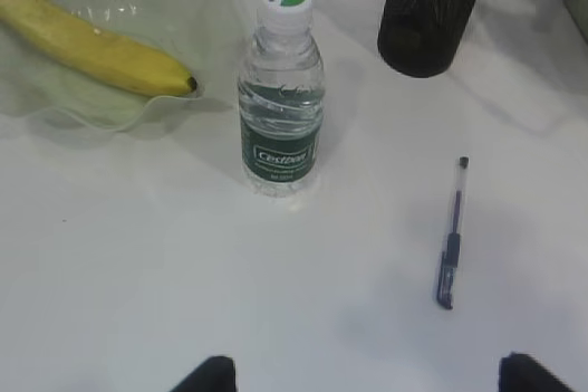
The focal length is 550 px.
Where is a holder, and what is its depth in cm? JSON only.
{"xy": [425, 27], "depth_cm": 49.9}
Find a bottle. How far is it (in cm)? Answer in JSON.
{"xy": [279, 112], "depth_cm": 36.7}
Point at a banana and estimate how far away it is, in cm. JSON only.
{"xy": [96, 49], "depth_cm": 45.0}
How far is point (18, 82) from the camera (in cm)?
44.7
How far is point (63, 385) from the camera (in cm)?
36.1
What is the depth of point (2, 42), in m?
0.447
